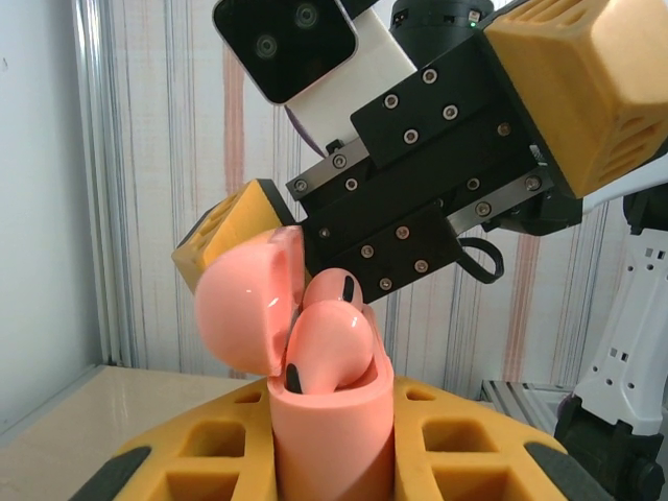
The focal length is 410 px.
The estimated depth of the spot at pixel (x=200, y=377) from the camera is 739 mm.
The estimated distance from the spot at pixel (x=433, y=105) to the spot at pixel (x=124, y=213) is 760 mm.
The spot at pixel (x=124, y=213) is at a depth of 771 mm.
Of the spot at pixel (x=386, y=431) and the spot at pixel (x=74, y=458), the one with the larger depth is the spot at pixel (x=74, y=458).
